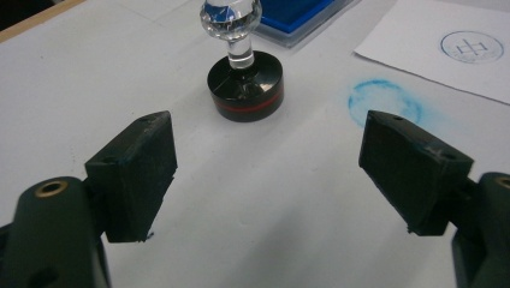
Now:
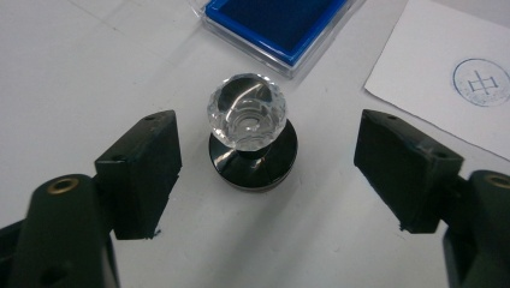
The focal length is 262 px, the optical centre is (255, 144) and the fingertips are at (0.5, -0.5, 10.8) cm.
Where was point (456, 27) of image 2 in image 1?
[443, 11]
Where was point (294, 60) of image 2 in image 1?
[291, 30]
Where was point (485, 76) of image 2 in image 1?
[474, 42]
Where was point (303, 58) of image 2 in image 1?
[300, 31]
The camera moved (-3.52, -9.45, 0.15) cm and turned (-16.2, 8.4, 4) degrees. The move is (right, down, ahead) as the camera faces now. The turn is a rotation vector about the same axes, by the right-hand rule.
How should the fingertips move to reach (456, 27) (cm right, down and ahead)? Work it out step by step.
Same point in image 1: (443, 11)
Lens distortion: small
With the camera's turn undone = (443, 11) rotated by (16.2, -8.4, -4) degrees = (409, -95)
Shift in y = -95 - 27 = -122 px
Pixels from centre = -95 - 144 = -239 px
Depth = (focal length * move down - pixels from centre * move ahead) / shift = (262 * (-9.45) - (-239) * 0.15) / (-122) = (-2475.9 - (-35.85)) / (-122) = -2440.05 / (-122) = 20.0 cm
Right of the camera ~ 15.5 cm
Down from the camera ~ -9.1 cm
From the fingertips = (right, down, depth) - fingertips = (15.5, -9.1, 20.0) - (0.5, -0.5, 10.8) = (15.0, -8.6, 9.2) cm
Between the fingers? no
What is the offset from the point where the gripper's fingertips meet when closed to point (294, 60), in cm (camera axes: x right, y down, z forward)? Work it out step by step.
Same point in image 1: (291, 30)
Lens distortion: small
With the camera's turn undone = (291, 30) rotated by (16.2, -8.4, -4) degrees = (243, -74)
Shift in y = -74 - 60 = -134 px
Pixels from centre = -74 - 144 = -218 px
Depth = (focal length * move down - pixels from centre * move ahead) / shift = (262 * (-9.45) - (-218) * 0.15) / (-134) = (-2475.9 - (-32.7)) / (-134) = -2443.2 / (-134) = 18.2 cm
Right of the camera = (x - centre x) * depth / focal length = (294 - 255) * 18.2 / 262 = 2.7 cm
Down from the camera = (y - centre y) * depth / focal length = (60 - 144) * 18.2 / 262 = -5.8 cm
From the fingertips = (right, down, depth) - fingertips = (2.7, -5.8, 18.2) - (0.5, -0.5, 10.8) = (2.2, -5.3, 7.4) cm
Between the fingers? no
